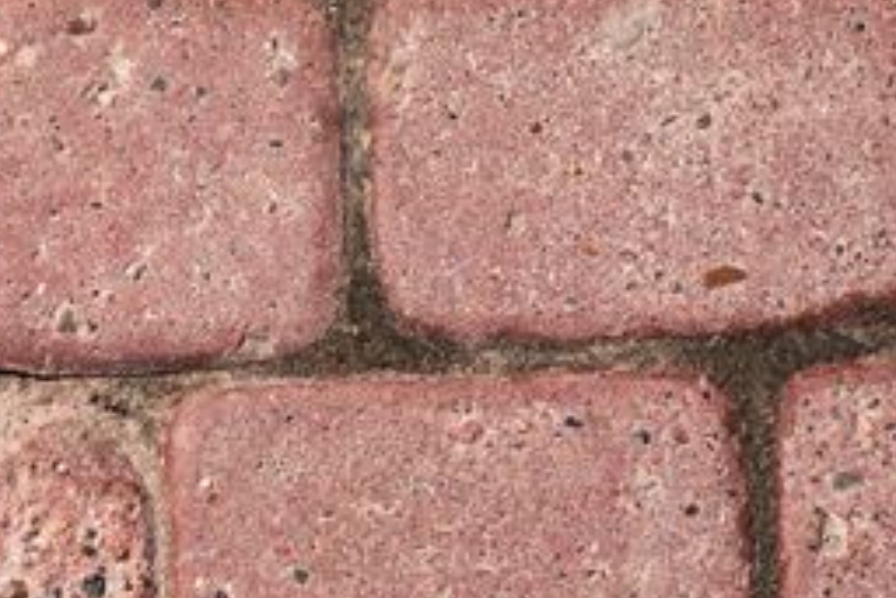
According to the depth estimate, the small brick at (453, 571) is 1.024m from the camera.
